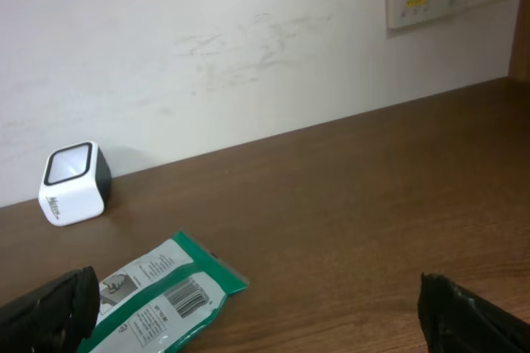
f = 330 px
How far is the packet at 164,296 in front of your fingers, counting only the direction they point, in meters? 0.161 meters
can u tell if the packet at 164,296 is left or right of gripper left
